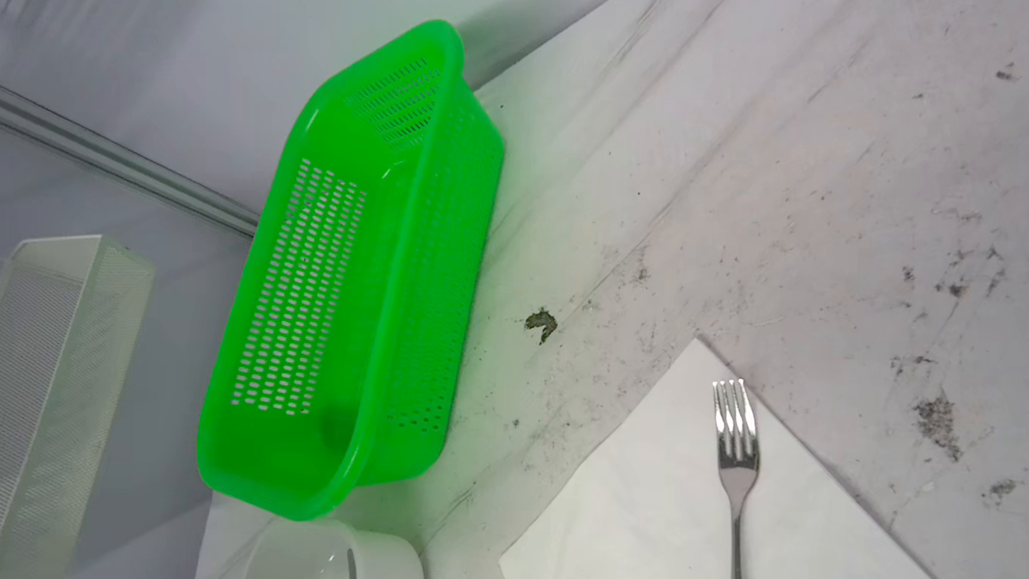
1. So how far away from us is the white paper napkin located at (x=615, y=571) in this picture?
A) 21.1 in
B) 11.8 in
B
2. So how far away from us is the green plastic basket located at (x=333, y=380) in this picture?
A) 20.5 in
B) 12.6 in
A
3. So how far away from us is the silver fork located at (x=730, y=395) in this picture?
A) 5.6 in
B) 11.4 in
B
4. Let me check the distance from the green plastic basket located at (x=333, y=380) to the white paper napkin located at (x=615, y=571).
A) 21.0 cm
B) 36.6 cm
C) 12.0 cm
B
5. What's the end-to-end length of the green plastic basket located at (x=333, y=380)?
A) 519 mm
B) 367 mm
B
